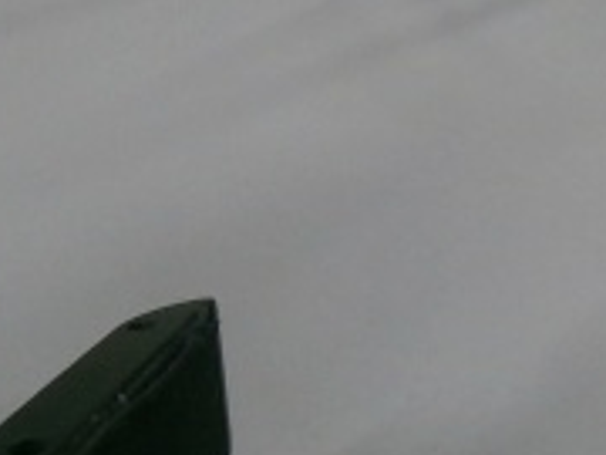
**Would you say the surface at <38, 345> or the surface at <210, 439> is farther from the camera?**
the surface at <38, 345>

**Could you estimate how far the surface at <92, 429> is from the camera?**
7.1 centimetres

**I need to know if the surface at <415, 342> is closer than 10 centimetres to the camera. True or false?**
false

**Of the two, the surface at <72, 412> and the surface at <587, 426>, which one is farther back?**
the surface at <587, 426>

**The surface at <193, 176> is how far from the camera?**
18.3 centimetres

**Find the real distance, not the image one, between the surface at <587, 426> and the surface at <415, 342>.**
3.8 centimetres

